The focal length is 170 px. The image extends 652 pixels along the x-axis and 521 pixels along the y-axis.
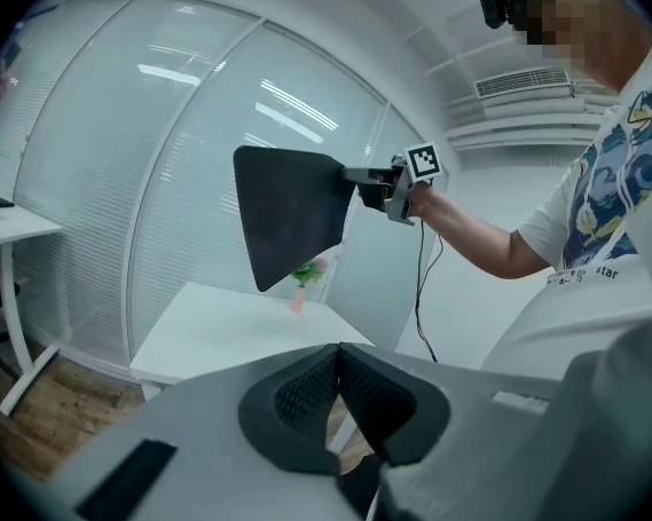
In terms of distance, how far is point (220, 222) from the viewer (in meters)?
0.804

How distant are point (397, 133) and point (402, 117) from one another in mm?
216

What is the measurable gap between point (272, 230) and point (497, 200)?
2257mm

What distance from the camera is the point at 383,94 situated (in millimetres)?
1043

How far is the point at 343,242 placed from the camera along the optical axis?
3.786 feet

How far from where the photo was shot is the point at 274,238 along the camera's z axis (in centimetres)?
28.3

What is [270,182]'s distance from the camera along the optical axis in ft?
0.815

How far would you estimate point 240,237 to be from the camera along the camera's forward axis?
0.863 m

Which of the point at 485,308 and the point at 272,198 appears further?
the point at 485,308

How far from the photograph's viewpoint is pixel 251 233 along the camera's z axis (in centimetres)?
25.3

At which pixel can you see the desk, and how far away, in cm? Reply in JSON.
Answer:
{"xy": [226, 321], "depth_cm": 58.4}

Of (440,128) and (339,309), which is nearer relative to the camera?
(339,309)

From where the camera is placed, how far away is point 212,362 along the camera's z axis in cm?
37.5

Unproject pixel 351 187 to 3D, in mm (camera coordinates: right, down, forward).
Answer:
(54, -162, 360)

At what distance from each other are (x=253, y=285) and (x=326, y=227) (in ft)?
2.432

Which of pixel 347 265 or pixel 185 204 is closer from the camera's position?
pixel 185 204

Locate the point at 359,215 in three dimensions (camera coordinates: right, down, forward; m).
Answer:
(0.236, -0.320, 1.194)

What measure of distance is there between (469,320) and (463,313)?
0.087 meters
